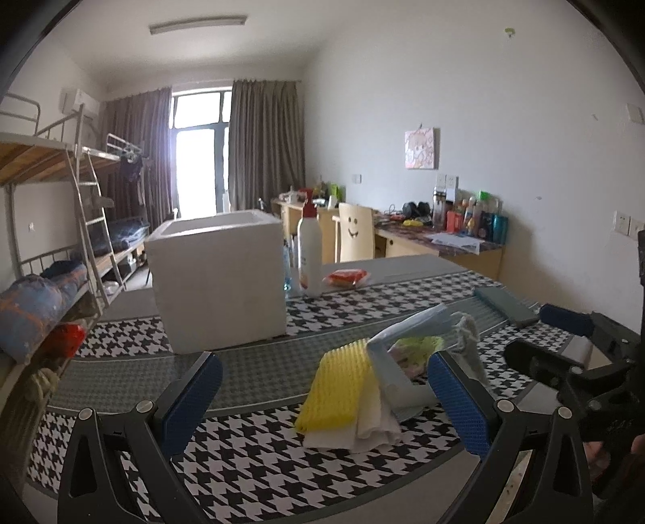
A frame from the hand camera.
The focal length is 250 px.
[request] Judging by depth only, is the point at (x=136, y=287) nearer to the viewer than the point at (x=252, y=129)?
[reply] yep
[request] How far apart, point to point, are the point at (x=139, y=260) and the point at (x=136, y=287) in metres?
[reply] 0.64 metres
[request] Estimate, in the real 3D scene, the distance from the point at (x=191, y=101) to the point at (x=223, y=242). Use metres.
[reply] 4.18 metres
